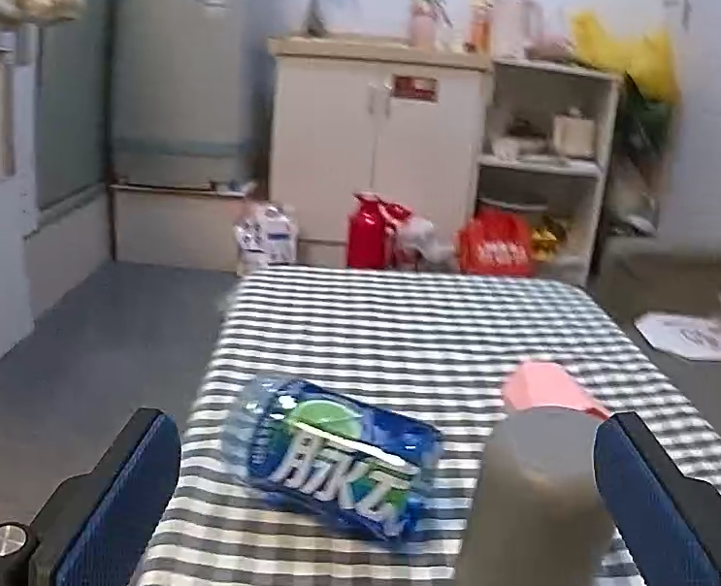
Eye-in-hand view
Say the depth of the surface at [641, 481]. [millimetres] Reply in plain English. The surface at [641, 481] sits 91mm from the camera.
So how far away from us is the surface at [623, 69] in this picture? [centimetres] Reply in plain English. Seen from the camera, the surface at [623, 69] lies at a depth of 194.4cm.
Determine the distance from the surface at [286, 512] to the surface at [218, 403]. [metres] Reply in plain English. The surface at [218, 403] lies at a distance from the surface at [286, 512] of about 0.122m.
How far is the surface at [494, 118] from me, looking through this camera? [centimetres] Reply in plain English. The distance from the camera to the surface at [494, 118] is 212.9cm.
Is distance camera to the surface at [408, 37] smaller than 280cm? Yes
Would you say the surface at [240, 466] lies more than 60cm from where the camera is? No
